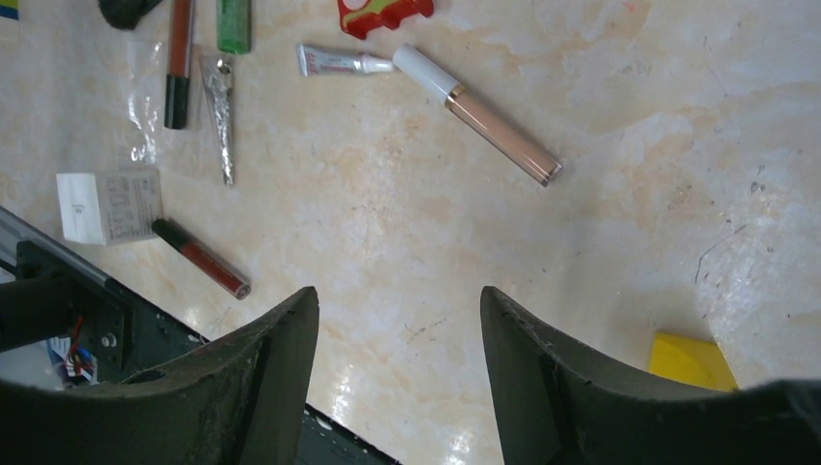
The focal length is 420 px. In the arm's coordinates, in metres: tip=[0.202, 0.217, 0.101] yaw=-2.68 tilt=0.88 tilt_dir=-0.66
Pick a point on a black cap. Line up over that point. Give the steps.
Black cap: pixel (175, 82)
Going straight down, the gripper lands at: (479, 258)
Offset right in the picture ≈ -0.227 m
Offset up in the picture ≈ 0.115 m
Picture right, in the arm's axes = (cos(yaw), sin(yaw)) = (cos(-2.68), sin(-2.68)) = (-0.895, -0.445)
Picture up, in the arm's axes = (-sin(yaw), cos(yaw)) = (0.445, -0.895)
Move = offset right · picture right + offset up · picture up = -0.227 · (-0.895, -0.445) + 0.115 · (0.445, -0.895) = (0.254, -0.002) m
Goal = tip + move = (0.202, 0.217) + (0.254, -0.002) = (0.456, 0.215) m
Length of the move = √(0.254² + (-0.002)²) = 0.254 m
Lined up to begin with (within 0.02 m)? 0.254 ≥ 0.02, so no
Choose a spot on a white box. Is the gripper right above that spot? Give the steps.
White box: pixel (109, 201)
Going straight down, the gripper lands at: (479, 258)
Offset right in the picture ≈ -0.274 m
Offset up in the picture ≈ 0.028 m
Picture right, in the arm's axes = (cos(yaw), sin(yaw)) = (cos(-2.68), sin(-2.68)) = (-0.895, -0.445)
Picture up, in the arm's axes = (-sin(yaw), cos(yaw)) = (0.445, -0.895)
Move = offset right · picture right + offset up · picture up = -0.274 · (-0.895, -0.445) + 0.028 · (0.445, -0.895) = (0.258, 0.097) m
Goal = tip + move = (0.202, 0.217) + (0.258, 0.097) = (0.460, 0.314) m
Length of the move = √(0.258² + 0.097²) = 0.276 m
Lined up (within 0.02 m)? 0.276 ≥ 0.02, so no
